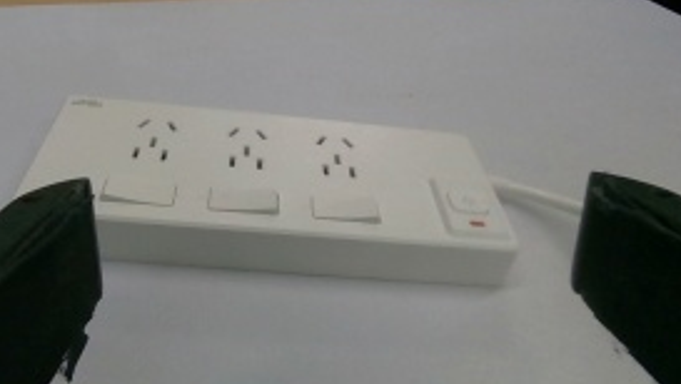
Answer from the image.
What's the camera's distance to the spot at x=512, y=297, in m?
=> 0.254 metres
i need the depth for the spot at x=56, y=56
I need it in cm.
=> 32.9 centimetres
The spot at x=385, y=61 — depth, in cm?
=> 41.3 centimetres
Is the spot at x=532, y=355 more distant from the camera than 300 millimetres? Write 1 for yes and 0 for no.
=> 0
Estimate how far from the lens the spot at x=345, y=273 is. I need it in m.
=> 0.240 metres
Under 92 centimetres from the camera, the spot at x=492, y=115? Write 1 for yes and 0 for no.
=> 1
